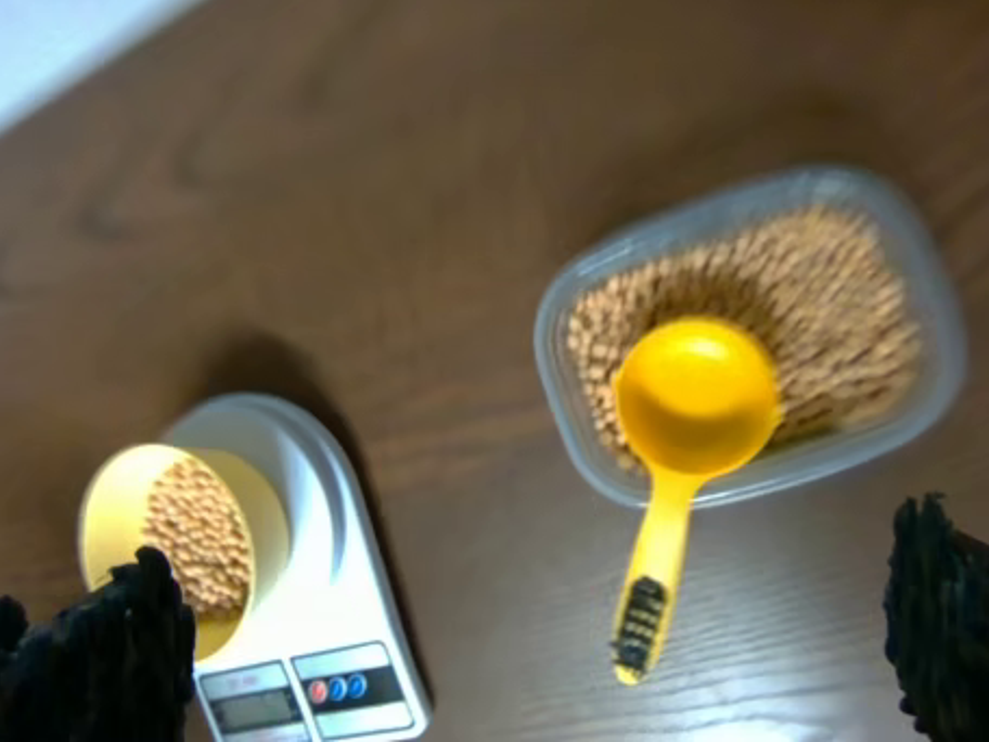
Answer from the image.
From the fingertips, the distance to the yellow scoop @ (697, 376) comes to 22cm.
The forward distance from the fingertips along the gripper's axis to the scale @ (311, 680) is 23cm.
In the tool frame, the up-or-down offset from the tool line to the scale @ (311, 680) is 28cm down.
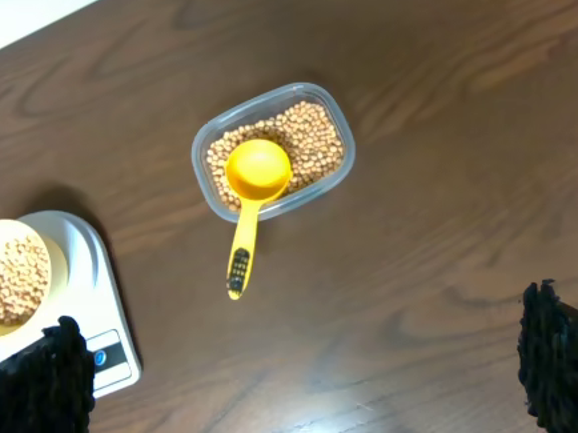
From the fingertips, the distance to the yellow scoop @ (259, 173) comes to 35cm.
